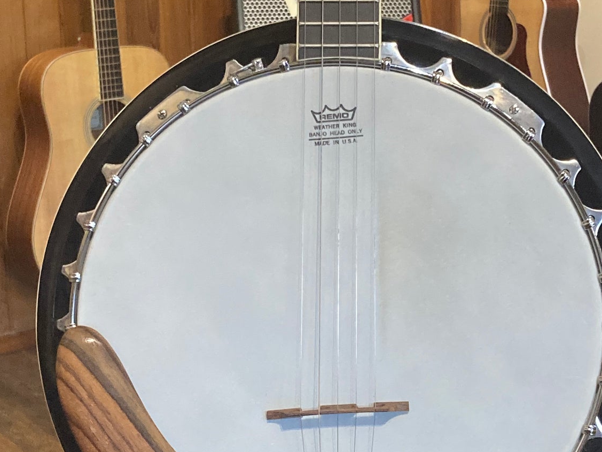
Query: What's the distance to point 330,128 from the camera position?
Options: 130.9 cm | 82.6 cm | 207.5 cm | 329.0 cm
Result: 82.6 cm
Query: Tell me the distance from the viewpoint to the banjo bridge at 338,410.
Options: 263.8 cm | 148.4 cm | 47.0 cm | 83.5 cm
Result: 83.5 cm
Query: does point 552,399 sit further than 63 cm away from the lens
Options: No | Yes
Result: Yes
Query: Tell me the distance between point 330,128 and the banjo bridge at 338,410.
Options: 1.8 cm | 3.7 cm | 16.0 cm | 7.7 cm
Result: 16.0 cm
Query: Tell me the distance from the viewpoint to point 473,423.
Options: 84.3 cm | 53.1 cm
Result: 84.3 cm
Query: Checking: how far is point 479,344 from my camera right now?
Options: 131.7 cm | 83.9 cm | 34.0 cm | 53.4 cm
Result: 83.9 cm
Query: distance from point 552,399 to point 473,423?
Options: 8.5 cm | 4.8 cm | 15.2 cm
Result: 4.8 cm
